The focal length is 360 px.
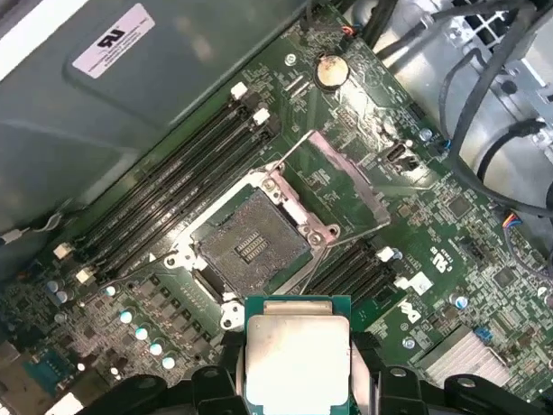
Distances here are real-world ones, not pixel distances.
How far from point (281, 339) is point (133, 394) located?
0.207 feet

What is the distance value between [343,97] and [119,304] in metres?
0.204

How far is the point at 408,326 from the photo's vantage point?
0.244 metres

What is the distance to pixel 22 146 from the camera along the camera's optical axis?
0.439ft

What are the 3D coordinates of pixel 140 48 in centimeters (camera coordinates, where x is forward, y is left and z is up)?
(13.6, 5.2, 6.1)

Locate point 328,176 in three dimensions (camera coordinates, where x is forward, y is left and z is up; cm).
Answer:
(23.7, -3.5, 2.1)

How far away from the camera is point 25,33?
0.276 ft

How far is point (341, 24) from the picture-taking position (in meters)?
0.231

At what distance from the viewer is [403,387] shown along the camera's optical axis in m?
0.097

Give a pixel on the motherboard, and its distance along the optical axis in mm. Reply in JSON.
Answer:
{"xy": [457, 251], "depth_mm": 241}

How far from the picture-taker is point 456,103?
24.9 centimetres

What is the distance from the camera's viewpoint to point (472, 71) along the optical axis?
0.248 m

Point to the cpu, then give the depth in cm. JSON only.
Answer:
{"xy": [298, 353], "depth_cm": 14.3}

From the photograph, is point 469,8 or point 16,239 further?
point 469,8

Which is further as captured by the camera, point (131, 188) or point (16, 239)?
point (131, 188)

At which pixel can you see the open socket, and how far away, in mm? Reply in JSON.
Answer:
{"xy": [252, 245], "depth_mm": 238}

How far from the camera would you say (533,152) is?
0.252 m

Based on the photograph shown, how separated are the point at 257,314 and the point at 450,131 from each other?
0.191m

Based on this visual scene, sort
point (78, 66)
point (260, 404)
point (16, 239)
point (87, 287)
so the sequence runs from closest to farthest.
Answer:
point (78, 66) → point (260, 404) → point (16, 239) → point (87, 287)

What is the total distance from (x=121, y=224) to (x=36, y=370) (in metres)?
0.111
